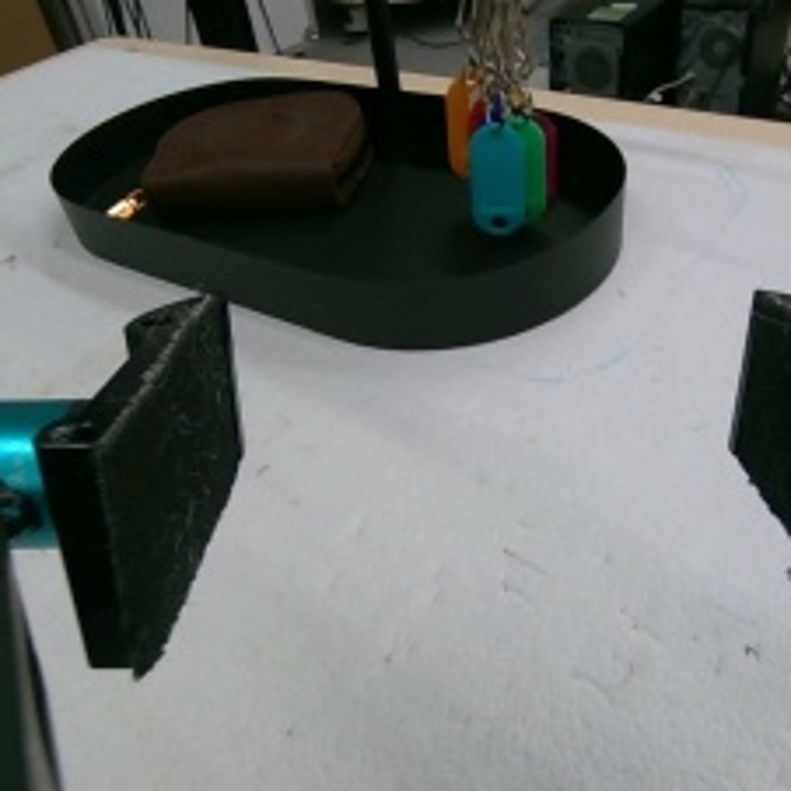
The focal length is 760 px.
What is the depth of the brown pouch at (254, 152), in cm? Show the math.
Real size: about 11.0 cm
Edge pixels: (153, 158), (370, 146)
Size in pixels = sqrt((370 - 153)^2 + (158 - 146)^2) = 217 px
Depth = focal length * real size / size in pixels = 760 * 11.0 / 217 = 38.5 cm
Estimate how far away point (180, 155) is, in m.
0.377
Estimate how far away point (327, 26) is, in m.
2.871
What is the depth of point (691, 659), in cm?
17.7
